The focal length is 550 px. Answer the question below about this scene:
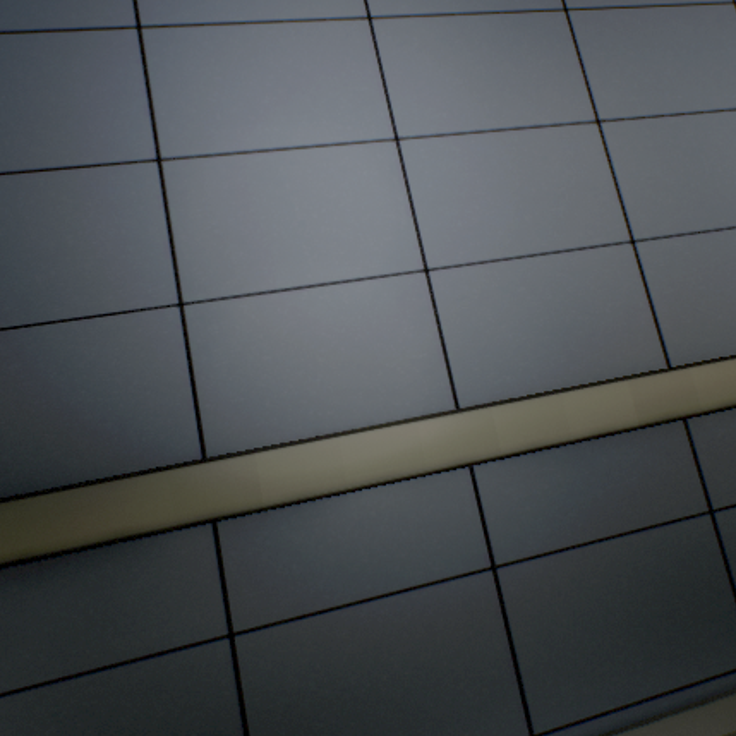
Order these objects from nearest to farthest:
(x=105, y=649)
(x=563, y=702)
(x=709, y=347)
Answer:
(x=105, y=649) < (x=563, y=702) < (x=709, y=347)

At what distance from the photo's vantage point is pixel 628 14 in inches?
87.5

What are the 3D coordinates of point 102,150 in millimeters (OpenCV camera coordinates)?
(-853, -699, 1669)

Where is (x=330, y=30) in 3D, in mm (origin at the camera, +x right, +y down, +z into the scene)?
(-140, -1223, 1911)

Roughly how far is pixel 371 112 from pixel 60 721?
6.76 ft

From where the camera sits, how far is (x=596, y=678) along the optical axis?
181 cm

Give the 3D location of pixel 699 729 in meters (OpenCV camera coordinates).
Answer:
(1.02, 1.12, 1.84)

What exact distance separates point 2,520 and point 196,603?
1.86 ft

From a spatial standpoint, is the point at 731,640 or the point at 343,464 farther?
the point at 731,640

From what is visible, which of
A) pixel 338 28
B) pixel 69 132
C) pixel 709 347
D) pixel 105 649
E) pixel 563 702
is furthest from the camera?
pixel 709 347

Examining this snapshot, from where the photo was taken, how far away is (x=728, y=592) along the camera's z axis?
195cm

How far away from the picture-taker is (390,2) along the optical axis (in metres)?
1.98

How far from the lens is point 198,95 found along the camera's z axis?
177 centimetres

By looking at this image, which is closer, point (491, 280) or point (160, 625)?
point (160, 625)

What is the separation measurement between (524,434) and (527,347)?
0.31 meters

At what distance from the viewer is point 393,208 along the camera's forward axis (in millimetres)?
1871

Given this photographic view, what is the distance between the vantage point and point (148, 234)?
5.47ft

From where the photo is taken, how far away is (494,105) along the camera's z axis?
2.02m

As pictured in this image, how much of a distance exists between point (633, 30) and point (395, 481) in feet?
6.71

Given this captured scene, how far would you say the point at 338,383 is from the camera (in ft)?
5.72

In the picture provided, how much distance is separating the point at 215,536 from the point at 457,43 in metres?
1.92

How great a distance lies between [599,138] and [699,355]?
0.89 metres

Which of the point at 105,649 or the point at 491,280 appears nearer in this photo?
the point at 105,649
